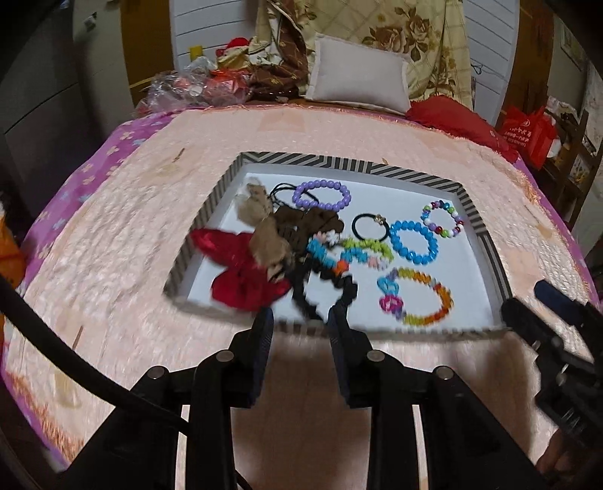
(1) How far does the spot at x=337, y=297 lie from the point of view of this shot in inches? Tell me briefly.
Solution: Maybe 8.0in.
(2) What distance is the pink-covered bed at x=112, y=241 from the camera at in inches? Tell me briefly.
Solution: 9.5in from the camera.
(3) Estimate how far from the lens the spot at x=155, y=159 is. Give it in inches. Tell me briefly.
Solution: 14.6in, roughly.
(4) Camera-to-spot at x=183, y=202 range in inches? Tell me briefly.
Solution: About 11.3in from the camera.
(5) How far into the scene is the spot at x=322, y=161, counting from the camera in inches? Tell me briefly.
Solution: Roughly 11.6in from the viewpoint.
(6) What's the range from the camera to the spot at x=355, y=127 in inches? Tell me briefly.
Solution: Looks like 18.3in.
